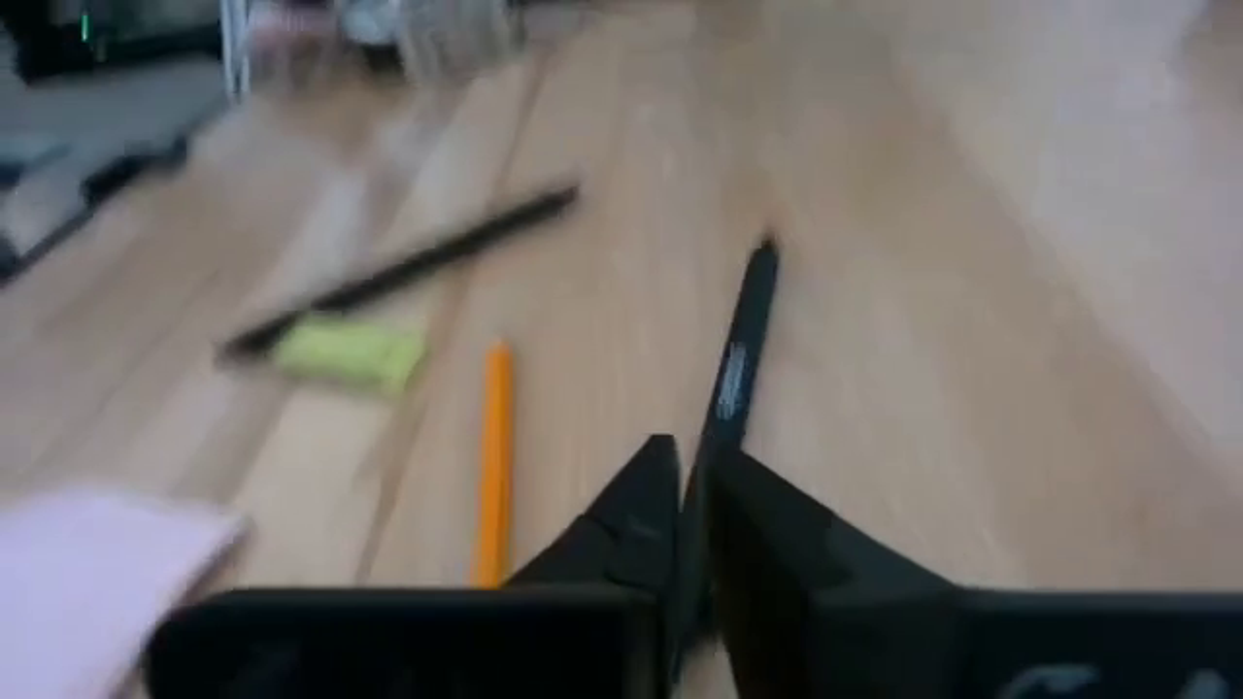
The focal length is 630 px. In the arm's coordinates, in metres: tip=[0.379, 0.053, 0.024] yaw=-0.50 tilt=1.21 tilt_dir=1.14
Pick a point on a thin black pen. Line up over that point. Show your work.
Thin black pen: at (735, 366)
Spot straight below the gripper: (706, 574)
Gap right in the image ≈ 0.013 m
Gap up in the image ≈ 0.057 m
Image right, in the arm's axes = (cos(yaw), sin(yaw)) = (cos(-0.50), sin(-0.50)) = (0.878, -0.479)
Image up, in the arm's axes = (-sin(yaw), cos(yaw)) = (0.479, 0.878)
Move = gap right × image right + gap up × image up = 0.013 × (0.878, -0.479) + 0.057 × (0.479, 0.878) = (0.039, 0.044) m
Goal = tip + move = (0.379, 0.053) + (0.039, 0.044) = (0.418, 0.097) m
Length of the move = √(0.039² + 0.044²) = 0.059 m
Lined up before the move (within 0.02 m)? 0.059 ≥ 0.02, so no
